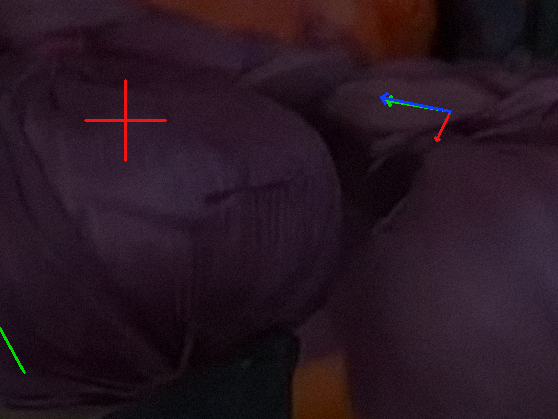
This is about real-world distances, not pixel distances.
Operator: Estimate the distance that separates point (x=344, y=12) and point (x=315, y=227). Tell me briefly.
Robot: Roughly 7.2 cm in a straight line.
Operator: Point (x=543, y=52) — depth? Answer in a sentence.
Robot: Its depth is about 26.4 cm.
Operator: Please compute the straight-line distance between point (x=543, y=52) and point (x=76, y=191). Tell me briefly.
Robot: Approximately 19.7 cm.
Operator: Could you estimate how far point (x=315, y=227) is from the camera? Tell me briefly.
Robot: 10.8 cm or so.
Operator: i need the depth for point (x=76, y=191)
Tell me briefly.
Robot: Depth: 10.3 cm.
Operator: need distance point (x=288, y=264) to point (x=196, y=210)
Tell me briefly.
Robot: Somewhere around 1.3 cm.
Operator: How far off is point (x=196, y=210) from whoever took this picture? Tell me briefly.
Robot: Roughly 10.2 cm.
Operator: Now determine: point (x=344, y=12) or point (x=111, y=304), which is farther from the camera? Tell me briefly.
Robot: Looks like point (x=344, y=12).
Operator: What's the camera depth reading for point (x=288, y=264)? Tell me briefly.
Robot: Roughly 10.7 cm.
